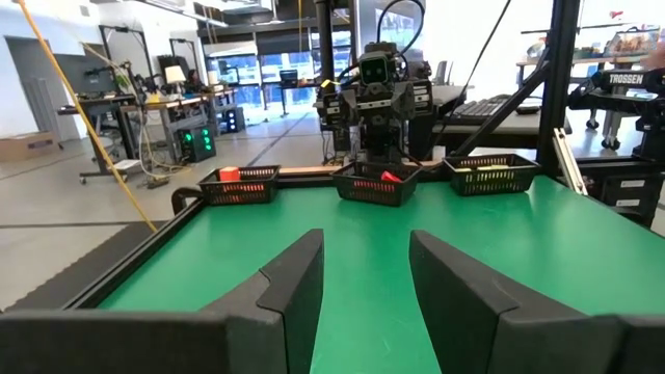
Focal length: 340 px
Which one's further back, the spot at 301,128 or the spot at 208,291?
My answer is the spot at 301,128.
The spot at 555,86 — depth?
The spot at 555,86 sits about 667 millimeters away.
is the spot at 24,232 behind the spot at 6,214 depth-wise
No
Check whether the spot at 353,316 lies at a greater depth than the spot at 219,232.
No
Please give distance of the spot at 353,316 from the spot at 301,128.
It's about 5333 millimeters.
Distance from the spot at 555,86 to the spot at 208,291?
Estimated: 729 millimeters.
